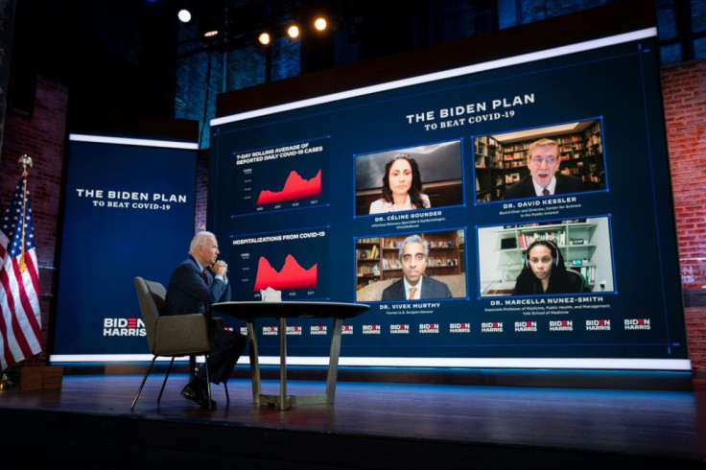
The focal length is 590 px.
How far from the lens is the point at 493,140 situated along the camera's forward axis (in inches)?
235

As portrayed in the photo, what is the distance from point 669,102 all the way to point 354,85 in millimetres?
3834

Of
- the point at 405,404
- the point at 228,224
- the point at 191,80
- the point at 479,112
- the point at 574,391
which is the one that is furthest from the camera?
the point at 191,80

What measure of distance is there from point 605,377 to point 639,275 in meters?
0.95

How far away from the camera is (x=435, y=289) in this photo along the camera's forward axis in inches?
238

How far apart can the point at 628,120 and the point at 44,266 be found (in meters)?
7.06

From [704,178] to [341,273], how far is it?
438 cm

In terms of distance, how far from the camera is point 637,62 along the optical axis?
5.46 metres

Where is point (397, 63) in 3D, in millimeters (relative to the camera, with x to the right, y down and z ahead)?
(504, -1936, 6641)

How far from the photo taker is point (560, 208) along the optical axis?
553 cm

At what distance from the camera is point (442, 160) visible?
618cm

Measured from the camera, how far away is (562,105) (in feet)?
18.8

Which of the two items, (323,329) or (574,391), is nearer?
(574,391)

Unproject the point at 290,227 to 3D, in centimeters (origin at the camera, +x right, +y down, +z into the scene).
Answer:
(-74, -8, 694)

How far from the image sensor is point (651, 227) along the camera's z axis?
5199 millimetres

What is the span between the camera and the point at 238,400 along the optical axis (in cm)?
418

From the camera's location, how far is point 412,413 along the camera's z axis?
3.20 m

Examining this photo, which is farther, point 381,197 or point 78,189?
point 78,189

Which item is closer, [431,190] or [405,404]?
[405,404]

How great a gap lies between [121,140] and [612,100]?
616cm

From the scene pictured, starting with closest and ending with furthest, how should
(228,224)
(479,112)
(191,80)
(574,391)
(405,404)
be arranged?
(405,404), (574,391), (479,112), (228,224), (191,80)

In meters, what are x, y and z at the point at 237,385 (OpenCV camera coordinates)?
(-1.17, 1.51, 5.92)

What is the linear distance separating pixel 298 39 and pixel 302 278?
264 inches
